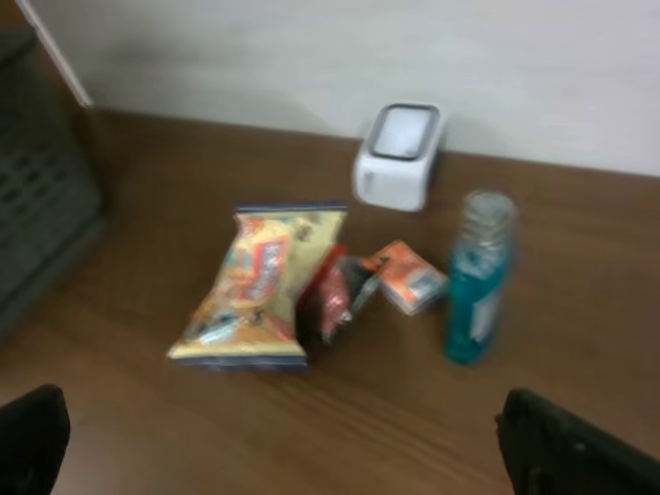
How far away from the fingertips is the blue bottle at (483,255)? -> 280 millimeters
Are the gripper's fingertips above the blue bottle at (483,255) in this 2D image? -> no
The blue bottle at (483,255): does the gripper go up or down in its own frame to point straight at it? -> down
